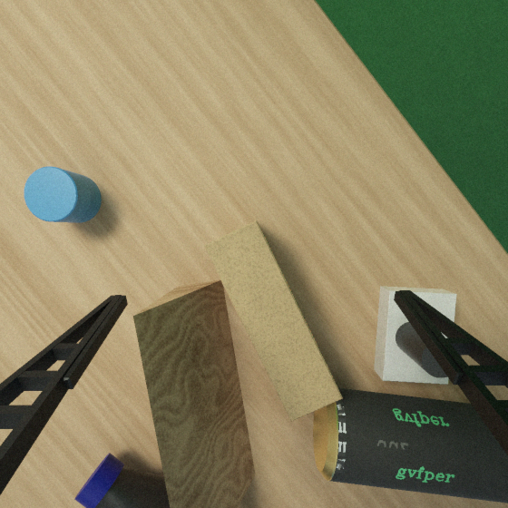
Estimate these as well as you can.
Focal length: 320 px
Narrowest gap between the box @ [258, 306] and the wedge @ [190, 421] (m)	0.008
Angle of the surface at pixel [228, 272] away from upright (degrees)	90
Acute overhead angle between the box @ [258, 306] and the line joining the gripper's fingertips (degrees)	65
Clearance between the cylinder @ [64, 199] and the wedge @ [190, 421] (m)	0.076
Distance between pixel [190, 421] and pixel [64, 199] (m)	0.151
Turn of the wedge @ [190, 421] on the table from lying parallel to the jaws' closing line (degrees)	82
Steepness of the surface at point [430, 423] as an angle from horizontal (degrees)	55
